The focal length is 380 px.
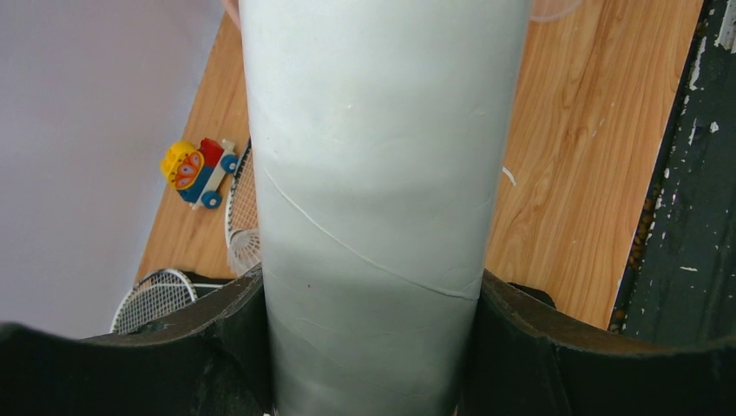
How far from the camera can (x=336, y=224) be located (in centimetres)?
7.3

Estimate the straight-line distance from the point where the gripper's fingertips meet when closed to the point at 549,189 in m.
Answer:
0.232

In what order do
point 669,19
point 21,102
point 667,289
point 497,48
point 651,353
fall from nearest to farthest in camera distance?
point 651,353, point 497,48, point 667,289, point 669,19, point 21,102

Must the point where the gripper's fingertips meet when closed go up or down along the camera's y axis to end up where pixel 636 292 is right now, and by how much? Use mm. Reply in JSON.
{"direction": "down", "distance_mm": 42}

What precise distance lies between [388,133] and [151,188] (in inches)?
29.25

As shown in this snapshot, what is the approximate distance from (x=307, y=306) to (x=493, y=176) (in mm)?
48

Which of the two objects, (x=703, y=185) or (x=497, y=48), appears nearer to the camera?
(x=497, y=48)

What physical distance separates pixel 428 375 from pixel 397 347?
0.55 inches

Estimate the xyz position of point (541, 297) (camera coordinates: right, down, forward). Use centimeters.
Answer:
(13.3, 6.9, 29.8)

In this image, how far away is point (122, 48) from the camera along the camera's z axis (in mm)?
604

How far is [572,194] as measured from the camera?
31.0 cm

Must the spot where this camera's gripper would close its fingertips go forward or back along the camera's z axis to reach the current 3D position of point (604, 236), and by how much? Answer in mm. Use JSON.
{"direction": "forward", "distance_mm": 142}

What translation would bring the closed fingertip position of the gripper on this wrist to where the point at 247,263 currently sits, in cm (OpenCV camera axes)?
(-16.3, 4.9, 33.5)

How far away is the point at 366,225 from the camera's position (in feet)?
0.235

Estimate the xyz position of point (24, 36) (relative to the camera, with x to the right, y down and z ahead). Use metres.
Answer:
(-0.483, -0.241, 0.513)

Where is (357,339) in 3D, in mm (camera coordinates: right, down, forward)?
(-4, 28, 82)

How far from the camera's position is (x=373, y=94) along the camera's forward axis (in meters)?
0.062

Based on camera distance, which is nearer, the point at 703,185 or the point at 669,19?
the point at 703,185

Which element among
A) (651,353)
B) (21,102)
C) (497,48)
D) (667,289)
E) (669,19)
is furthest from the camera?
(21,102)

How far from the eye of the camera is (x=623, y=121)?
30.0 cm

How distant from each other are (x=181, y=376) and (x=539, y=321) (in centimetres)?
7.1

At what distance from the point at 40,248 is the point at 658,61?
2.670ft

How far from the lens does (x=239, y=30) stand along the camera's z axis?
652mm

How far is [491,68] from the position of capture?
0.064 meters

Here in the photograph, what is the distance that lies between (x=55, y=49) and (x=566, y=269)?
2.368 feet

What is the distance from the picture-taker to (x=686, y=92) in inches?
11.10

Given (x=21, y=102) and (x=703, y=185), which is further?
(x=21, y=102)
